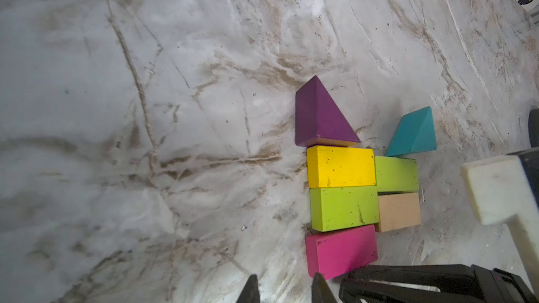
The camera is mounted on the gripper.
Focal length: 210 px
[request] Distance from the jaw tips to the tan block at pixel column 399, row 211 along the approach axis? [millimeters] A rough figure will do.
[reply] about 89 millimetres
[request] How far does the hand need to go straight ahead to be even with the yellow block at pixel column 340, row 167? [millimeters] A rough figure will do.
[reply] about 82 millimetres
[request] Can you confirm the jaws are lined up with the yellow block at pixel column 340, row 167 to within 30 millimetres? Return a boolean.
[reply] false
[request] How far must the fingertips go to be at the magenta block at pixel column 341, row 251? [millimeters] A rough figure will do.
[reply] about 72 millimetres
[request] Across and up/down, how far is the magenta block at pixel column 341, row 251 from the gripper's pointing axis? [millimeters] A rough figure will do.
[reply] right 42 millimetres and down 34 millimetres
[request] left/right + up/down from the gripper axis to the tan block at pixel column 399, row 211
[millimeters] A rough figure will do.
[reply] right 104 millimetres and down 31 millimetres
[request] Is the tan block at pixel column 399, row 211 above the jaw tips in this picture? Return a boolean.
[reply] true
